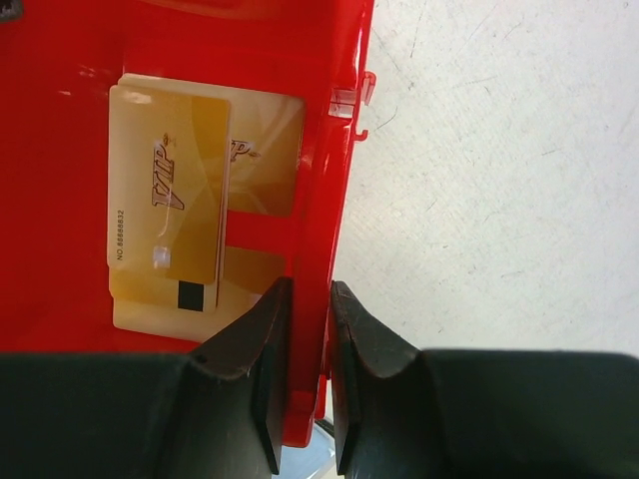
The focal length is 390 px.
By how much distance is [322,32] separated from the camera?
162 millimetres

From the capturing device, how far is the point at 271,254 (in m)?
0.184

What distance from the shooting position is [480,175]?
0.908ft

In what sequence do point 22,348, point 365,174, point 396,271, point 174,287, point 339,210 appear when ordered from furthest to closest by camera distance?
point 396,271
point 365,174
point 174,287
point 22,348
point 339,210

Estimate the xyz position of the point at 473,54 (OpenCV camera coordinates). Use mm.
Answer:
(98, -115, 244)

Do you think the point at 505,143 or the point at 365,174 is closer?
the point at 365,174

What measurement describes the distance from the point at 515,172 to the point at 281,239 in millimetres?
201

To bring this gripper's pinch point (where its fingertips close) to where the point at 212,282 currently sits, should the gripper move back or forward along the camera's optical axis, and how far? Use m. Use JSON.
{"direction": "forward", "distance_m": 0.037}

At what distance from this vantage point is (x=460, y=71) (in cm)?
24.5

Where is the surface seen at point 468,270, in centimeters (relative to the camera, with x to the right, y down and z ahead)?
(11.6, 2.5, 30.2)

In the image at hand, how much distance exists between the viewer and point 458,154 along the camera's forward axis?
264 mm

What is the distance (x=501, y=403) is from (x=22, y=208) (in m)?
0.167

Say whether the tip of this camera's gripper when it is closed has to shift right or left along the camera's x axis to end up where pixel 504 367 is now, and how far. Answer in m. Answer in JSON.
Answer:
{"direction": "right", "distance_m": 0.019}

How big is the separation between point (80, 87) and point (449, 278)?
0.845ft

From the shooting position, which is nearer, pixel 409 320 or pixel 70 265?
pixel 70 265

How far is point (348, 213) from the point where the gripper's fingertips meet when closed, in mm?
106

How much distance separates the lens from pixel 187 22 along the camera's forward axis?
0.164m

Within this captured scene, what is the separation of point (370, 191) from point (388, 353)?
0.178 metres

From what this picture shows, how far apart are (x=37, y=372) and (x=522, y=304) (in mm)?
370

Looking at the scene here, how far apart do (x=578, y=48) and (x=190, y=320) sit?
313 mm

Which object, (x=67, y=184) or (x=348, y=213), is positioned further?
(x=348, y=213)

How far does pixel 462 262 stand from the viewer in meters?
0.297

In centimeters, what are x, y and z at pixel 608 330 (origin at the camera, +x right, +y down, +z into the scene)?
(30.4, 9.7, 40.5)

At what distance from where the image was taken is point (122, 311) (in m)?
0.190

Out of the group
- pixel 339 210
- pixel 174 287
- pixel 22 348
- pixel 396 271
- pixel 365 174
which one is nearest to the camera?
pixel 339 210

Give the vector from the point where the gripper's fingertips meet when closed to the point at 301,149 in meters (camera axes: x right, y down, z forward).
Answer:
(-0.004, -0.058, 0.023)

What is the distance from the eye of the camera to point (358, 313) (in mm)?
105
